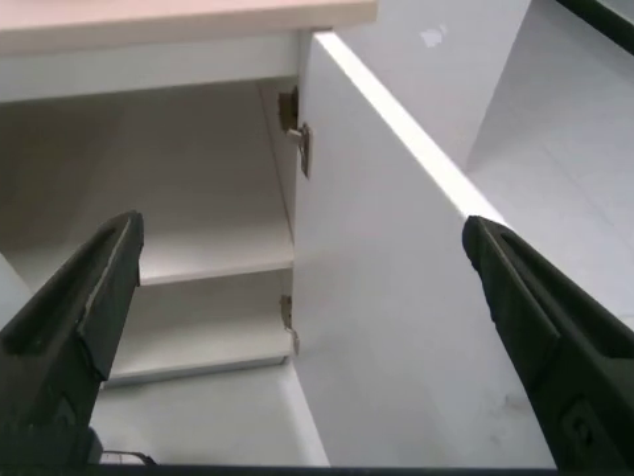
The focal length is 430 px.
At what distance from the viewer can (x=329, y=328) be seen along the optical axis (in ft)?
1.836

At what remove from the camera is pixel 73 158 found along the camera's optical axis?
740mm

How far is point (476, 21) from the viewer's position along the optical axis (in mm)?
1039

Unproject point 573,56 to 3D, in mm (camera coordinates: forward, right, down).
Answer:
(1907, 1062, -756)

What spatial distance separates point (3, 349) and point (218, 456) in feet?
2.842

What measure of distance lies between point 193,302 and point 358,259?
579mm

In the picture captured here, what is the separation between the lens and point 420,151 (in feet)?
0.899

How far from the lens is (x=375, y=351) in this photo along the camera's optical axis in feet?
1.398

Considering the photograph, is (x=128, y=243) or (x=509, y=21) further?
(x=509, y=21)

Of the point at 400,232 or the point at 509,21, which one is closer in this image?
the point at 400,232

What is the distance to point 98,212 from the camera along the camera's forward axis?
676 millimetres

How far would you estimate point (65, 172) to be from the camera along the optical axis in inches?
28.33

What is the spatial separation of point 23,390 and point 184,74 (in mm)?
357

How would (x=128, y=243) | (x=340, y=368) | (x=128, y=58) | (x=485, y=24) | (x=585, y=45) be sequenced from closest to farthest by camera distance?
(x=128, y=243)
(x=128, y=58)
(x=340, y=368)
(x=485, y=24)
(x=585, y=45)

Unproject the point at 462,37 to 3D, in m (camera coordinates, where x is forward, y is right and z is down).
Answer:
(1.062, 0.344, -0.475)

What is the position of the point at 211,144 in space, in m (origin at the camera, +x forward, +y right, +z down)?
(0.787, -0.193, -0.172)

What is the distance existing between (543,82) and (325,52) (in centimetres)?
174.4

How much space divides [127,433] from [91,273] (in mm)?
909

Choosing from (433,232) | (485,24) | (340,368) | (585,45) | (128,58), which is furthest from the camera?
(585,45)

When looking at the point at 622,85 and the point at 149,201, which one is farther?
the point at 622,85

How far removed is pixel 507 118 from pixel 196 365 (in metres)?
1.402

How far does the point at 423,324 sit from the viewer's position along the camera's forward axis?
0.322 meters

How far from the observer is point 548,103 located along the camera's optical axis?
5.601 feet
